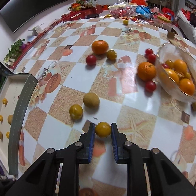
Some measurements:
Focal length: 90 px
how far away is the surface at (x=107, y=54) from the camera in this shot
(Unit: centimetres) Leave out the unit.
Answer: 18.1
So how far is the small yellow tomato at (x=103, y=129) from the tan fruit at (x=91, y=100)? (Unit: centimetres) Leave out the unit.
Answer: 4.9
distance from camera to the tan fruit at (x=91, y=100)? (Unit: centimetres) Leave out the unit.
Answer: 13.8
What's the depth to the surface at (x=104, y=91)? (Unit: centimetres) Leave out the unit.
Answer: 16.3
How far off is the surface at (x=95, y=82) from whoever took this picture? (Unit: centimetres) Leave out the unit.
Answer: 17.4
